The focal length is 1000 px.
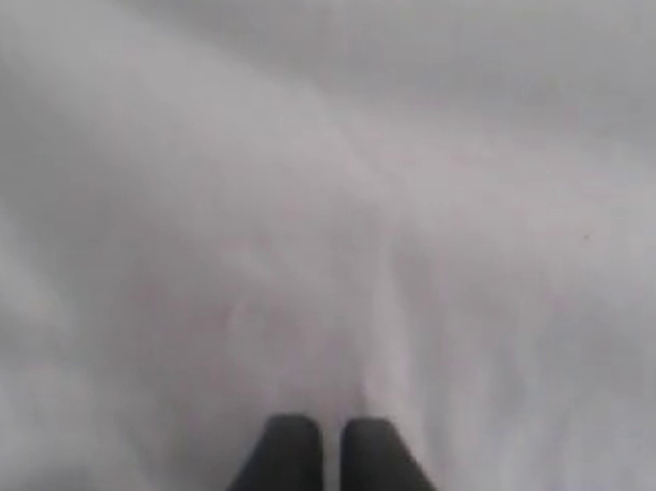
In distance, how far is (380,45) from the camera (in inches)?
6.14

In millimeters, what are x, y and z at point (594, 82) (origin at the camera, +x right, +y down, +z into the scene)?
(45, -28, 171)

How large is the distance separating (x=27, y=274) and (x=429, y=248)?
0.198 feet

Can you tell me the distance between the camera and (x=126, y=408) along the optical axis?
0.451 feet

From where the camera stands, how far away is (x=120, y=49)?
141 millimetres

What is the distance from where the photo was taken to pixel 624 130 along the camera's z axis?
0.172 meters

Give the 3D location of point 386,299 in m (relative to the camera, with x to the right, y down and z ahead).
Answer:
(0.009, 0.008, 0.153)

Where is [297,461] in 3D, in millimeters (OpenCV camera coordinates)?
(-4, 25, 117)

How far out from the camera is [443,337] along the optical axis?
156 mm

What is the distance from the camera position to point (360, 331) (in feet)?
0.496

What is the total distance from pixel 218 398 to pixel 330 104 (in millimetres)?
47

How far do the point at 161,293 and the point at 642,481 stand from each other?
89 millimetres

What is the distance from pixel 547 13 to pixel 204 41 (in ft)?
0.195

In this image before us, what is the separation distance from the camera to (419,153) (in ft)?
0.516

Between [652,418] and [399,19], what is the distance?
0.080 meters

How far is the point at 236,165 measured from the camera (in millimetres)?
146

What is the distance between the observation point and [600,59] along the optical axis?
17.1cm

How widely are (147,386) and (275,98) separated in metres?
0.046

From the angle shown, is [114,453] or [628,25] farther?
[628,25]
